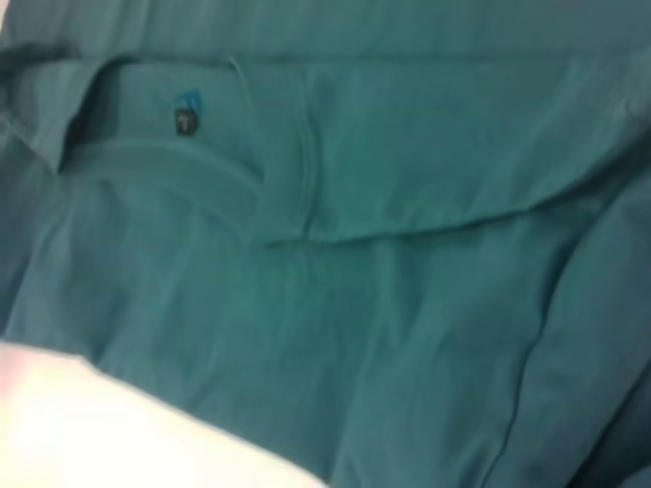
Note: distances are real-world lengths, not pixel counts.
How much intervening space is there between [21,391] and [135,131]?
0.608ft

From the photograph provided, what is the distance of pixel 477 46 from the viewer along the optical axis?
26.2 cm

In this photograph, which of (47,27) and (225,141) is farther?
(47,27)

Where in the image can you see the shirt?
(407,306)

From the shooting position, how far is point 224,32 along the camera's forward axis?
0.348 metres

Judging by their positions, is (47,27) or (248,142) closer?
(248,142)

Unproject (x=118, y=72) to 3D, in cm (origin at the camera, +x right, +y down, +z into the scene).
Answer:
(-13.1, -10.7, 38.3)

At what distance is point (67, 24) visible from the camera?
0.441 metres

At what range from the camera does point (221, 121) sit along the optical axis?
1.108ft

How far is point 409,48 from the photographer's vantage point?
0.279 meters

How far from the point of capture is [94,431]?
354 millimetres

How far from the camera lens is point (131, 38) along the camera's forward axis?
0.395 metres

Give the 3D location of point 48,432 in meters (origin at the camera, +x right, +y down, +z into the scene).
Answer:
(-0.172, 0.113, 0.378)

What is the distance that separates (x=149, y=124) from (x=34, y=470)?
223mm

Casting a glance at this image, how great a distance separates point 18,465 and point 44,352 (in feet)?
0.239

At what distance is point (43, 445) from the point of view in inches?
14.94
